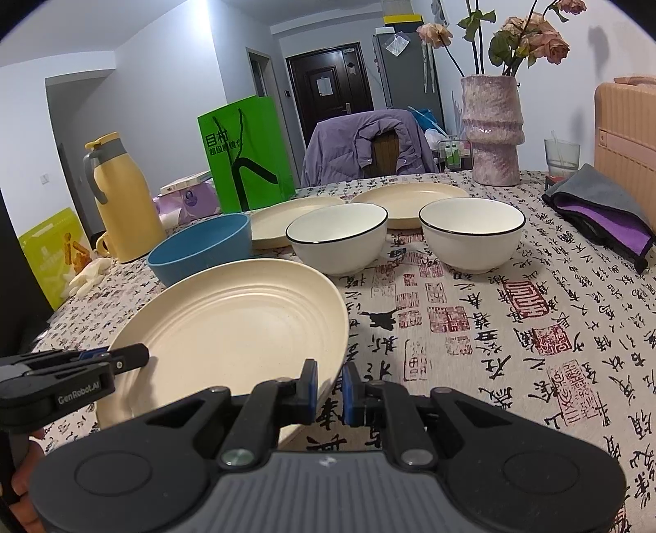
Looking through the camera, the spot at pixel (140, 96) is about 2372mm away.
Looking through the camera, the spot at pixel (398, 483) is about 48mm away.
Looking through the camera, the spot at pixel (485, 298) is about 264mm away.
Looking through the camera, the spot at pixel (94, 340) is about 350mm away.
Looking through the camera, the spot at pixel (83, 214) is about 3360mm away.
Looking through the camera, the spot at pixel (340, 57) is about 3748mm away.
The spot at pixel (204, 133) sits 632mm from the camera.
